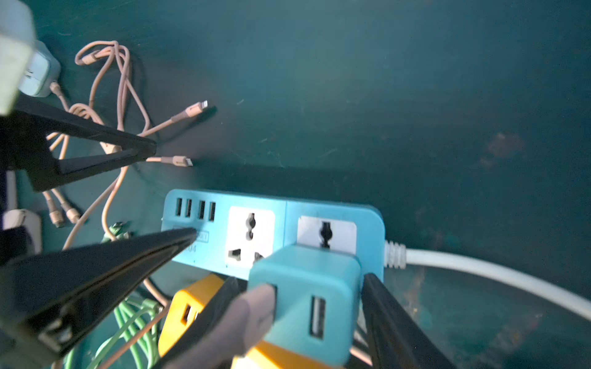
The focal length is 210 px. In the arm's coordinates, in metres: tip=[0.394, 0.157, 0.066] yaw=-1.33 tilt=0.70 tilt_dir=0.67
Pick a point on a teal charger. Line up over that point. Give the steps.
Teal charger: pixel (307, 294)
Where the gripper would land: (297, 291)
Offset right in the picture ≈ 0.009 m
Offset up in the picture ≈ 0.005 m
Picture right, in the arm's axes = (cos(yaw), sin(yaw)) = (cos(-1.33), sin(-1.33)) = (0.238, -0.971)
Picture up, in the arm's axes = (-sin(yaw), cos(yaw)) = (0.971, 0.238)
Move = offset right × picture right + offset up × picture up = 0.009 × (0.238, -0.971) + 0.005 × (0.971, 0.238) = (0.007, -0.008) m
New position = tip + move = (0.394, 0.157) + (0.007, -0.008) = (0.401, 0.149) m
Distance to move = √(0.007² + (-0.008)²) = 0.011 m
Lined up already (within 0.02 m)? 0.011 < 0.02, so yes
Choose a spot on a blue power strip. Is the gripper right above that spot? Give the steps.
Blue power strip: pixel (275, 204)
Where the gripper would land: (297, 291)
Offset right in the picture ≈ -0.022 m
Offset up in the picture ≈ 0.037 m
Picture right, in the arm's axes = (cos(yaw), sin(yaw)) = (cos(-1.33), sin(-1.33)) = (0.238, -0.971)
Picture up, in the arm's axes = (-sin(yaw), cos(yaw)) = (0.971, 0.238)
Move = offset right × picture right + offset up × picture up = -0.022 × (0.238, -0.971) + 0.037 × (0.971, 0.238) = (0.031, 0.030) m
New position = tip + move = (0.394, 0.157) + (0.031, 0.030) = (0.425, 0.187) m
Distance to move = √(0.031² + 0.030²) = 0.043 m
Lined up (within 0.02 m)? 0.043 ≥ 0.02, so no
